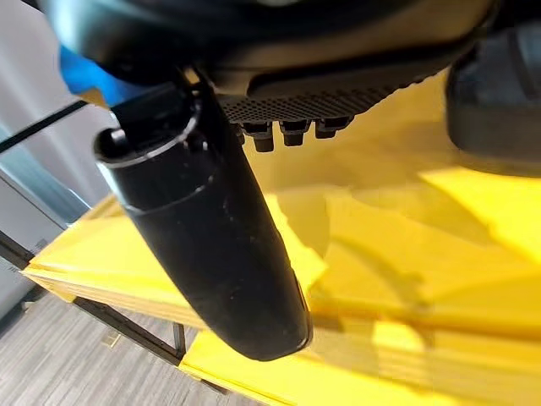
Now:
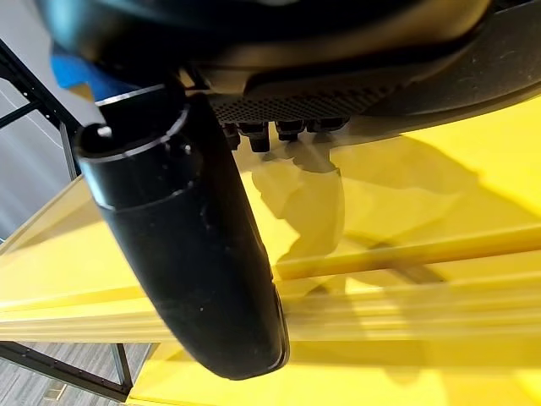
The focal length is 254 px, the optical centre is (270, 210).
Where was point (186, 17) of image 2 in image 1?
on the gripper
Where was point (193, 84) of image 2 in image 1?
on the gripper
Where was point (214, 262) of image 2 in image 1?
on the gripper
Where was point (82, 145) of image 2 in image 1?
on the gripper
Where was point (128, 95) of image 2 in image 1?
moved
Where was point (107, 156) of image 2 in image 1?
on the gripper
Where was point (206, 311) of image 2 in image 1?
on the gripper
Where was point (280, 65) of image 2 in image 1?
on the gripper
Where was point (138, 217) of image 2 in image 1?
on the gripper
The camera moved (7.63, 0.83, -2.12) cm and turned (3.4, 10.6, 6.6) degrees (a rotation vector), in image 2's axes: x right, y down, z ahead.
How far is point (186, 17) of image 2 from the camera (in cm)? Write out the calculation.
Match in image 1: it moves with the camera, so can't triangulate
Depth by eye ≈ 4.1 cm
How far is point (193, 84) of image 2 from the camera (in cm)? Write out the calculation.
Match in image 1: it moves with the camera, so can't triangulate
Depth by eye ≈ 5.7 cm
